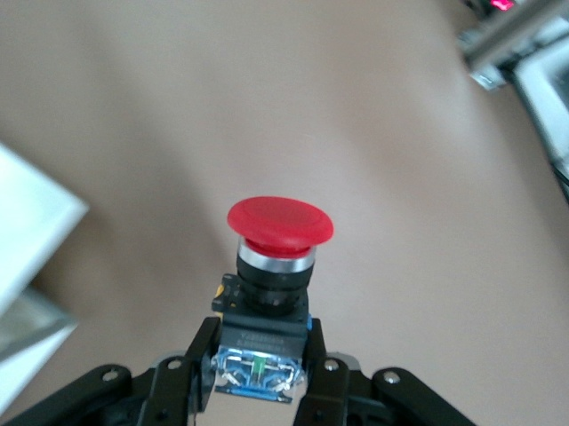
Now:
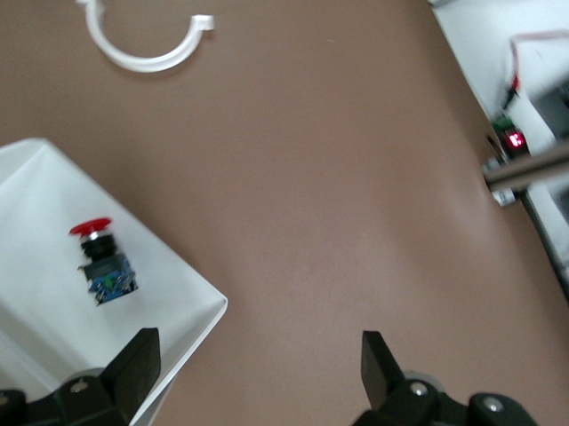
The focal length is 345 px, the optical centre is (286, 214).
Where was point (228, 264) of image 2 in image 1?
[130, 182]
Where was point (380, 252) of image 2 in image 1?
[330, 155]
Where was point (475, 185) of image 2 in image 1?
[450, 63]
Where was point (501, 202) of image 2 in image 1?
[486, 86]
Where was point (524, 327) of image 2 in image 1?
[517, 239]
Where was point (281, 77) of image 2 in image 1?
out of view
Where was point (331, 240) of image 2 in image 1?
[265, 144]
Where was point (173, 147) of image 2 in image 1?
[42, 32]
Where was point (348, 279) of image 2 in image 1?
[290, 191]
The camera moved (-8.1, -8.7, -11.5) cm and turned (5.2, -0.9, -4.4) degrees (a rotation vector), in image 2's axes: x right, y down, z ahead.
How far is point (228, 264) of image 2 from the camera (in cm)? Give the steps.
In image 1: (130, 182)
Lens distortion: small
With the camera's turn undone = (130, 182) rotated by (-5.2, 0.9, 4.4) degrees = (139, 202)
Parallax in x = 139 - 228 = -89 px
Pixels from centre = 139 - 286 = -147 px
Depth = (focal length * move right - pixels from centre * move ahead) / parallax = (345 * (-8.1) - (-147) * (-11.5)) / (-89) = (-2794.5 - 1690.5) / (-89) = -4485 / (-89) = 50.4 cm
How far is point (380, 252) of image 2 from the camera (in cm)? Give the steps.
In image 1: (330, 155)
Lens distortion: small
With the camera's turn undone = (330, 155) rotated by (-5.2, 0.9, 4.4) degrees = (338, 190)
Parallax in y = 190 - 252 = -62 px
Pixels from centre = 190 - 214 = -24 px
Depth = (focal length * move down - pixels from centre * move ahead) / parallax = (345 * (-8.7) - (-24) * (-11.5)) / (-62) = (-3001.5 - 276) / (-62) = -3277.5 / (-62) = 52.9 cm
